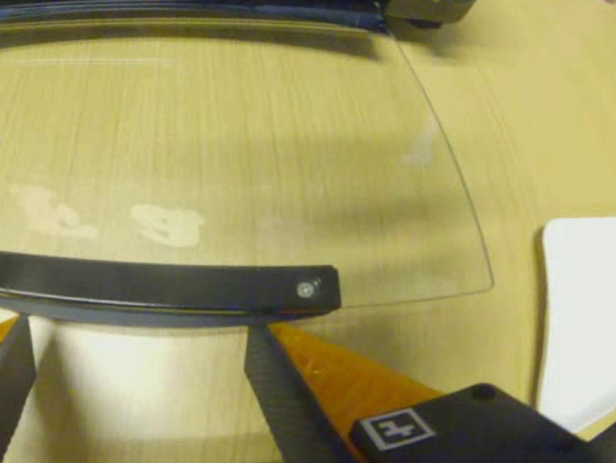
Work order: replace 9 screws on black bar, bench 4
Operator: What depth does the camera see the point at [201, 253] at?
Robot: 159 millimeters
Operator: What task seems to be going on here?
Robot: Handling a clear panel with black bars
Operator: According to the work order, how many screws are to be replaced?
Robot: 9 screws
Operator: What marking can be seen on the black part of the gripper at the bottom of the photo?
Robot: It has a white square outline with a dark patterned symbol inside.
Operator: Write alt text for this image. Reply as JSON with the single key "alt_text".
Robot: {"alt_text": "A clear sheet with black bars along two of its edges on a light wooden surface, with a black and orange gripper in the foreground."}
